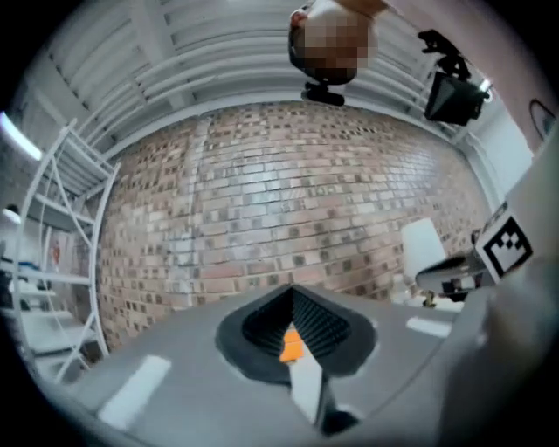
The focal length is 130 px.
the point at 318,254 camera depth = 53 centimeters.
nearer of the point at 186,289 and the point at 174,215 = The point at 186,289.
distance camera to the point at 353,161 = 70 centimeters.
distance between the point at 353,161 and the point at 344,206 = 33 centimeters.
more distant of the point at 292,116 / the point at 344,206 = The point at 292,116.
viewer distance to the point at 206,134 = 73 centimeters.
